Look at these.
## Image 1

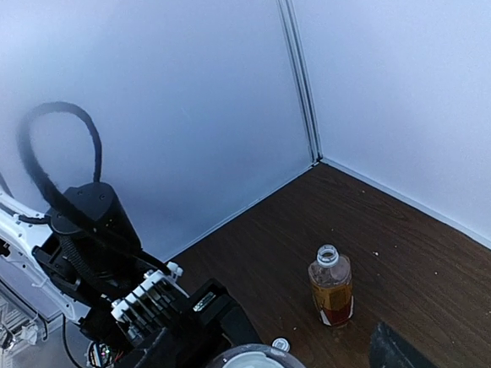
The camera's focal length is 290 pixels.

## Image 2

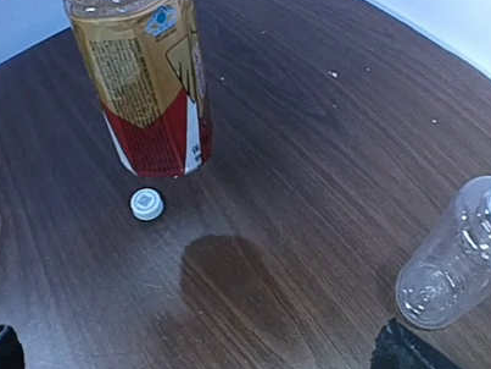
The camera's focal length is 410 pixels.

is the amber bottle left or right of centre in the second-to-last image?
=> right
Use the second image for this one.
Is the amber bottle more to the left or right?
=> left
